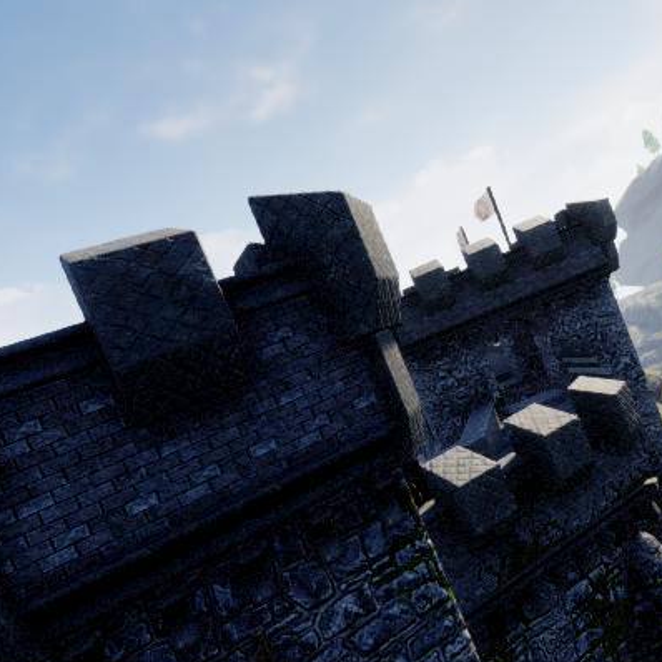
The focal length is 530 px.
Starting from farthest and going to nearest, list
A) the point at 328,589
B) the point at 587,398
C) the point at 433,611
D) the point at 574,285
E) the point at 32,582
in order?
the point at 574,285 > the point at 587,398 > the point at 433,611 > the point at 328,589 > the point at 32,582

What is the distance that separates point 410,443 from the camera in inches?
276

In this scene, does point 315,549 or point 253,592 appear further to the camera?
point 315,549

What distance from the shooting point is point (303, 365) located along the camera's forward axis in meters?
6.75

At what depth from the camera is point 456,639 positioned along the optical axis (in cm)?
723

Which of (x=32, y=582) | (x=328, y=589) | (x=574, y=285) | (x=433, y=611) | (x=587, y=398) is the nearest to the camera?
(x=32, y=582)

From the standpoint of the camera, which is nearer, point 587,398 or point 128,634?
point 128,634

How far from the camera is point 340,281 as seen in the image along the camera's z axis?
22.7 feet

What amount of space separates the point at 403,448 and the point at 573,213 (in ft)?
68.7

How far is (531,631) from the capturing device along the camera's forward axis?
1364cm

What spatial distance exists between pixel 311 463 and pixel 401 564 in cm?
216

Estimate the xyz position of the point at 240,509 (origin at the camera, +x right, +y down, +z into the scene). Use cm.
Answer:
(-105, 210, 603)

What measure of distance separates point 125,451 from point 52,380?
1.06m

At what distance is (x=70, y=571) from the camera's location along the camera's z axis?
529cm

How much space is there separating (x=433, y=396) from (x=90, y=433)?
2079 cm

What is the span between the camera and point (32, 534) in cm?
524

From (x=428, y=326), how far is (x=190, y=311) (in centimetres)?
1968

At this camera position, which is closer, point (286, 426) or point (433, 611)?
point (286, 426)

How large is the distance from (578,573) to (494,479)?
4909mm

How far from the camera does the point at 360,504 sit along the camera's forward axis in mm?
7124

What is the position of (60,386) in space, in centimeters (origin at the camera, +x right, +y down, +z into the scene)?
(-287, 61, 566)

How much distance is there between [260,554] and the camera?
20.2 feet

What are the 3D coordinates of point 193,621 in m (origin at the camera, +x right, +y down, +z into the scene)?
(-1.60, 3.40, 5.91)
